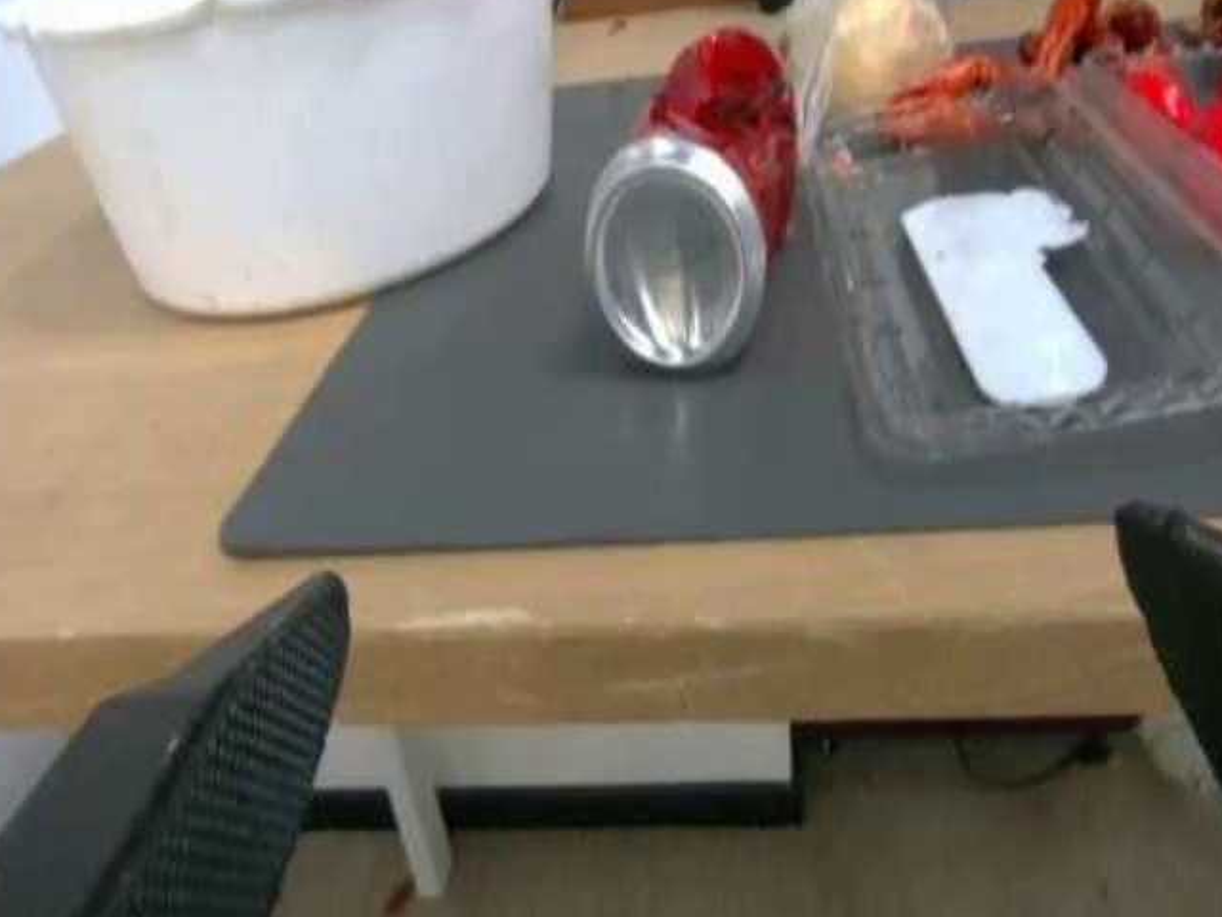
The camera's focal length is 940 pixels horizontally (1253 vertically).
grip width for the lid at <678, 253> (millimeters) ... 54
